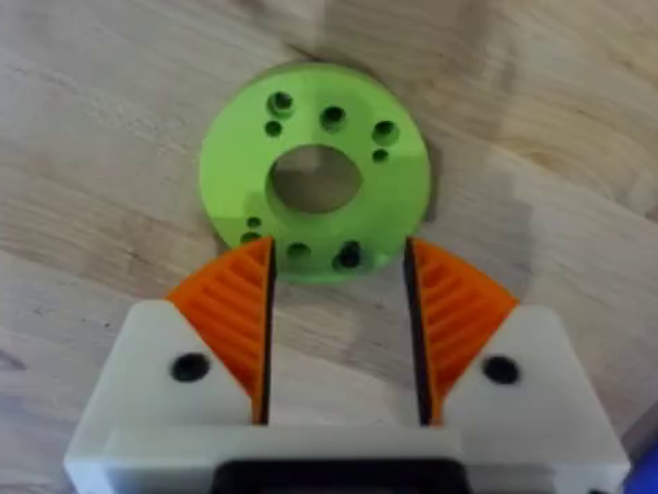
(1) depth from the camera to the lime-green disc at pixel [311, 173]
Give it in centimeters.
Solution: 20.6
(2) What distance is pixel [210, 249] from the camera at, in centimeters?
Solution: 22.7
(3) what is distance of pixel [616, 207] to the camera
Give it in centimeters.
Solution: 21.6
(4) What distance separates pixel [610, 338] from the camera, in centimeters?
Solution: 25.4
